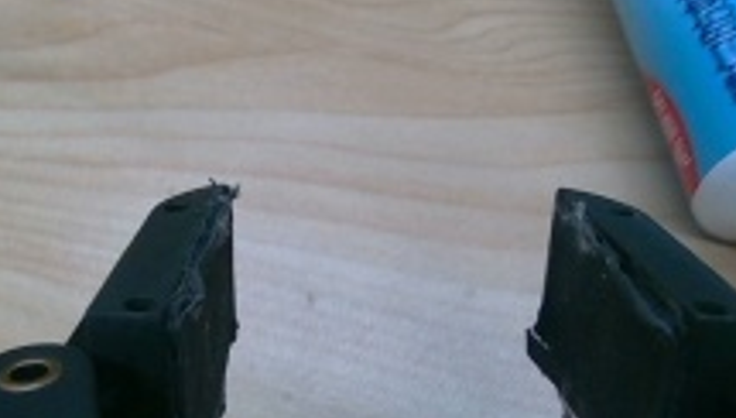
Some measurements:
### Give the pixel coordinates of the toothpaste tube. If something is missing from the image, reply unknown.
[706, 15]

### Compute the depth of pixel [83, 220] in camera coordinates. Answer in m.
0.173 m

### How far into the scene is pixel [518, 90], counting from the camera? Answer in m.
0.190 m

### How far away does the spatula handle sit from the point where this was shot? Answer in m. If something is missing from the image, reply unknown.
unknown

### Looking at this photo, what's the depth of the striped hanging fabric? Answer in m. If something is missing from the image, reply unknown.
unknown

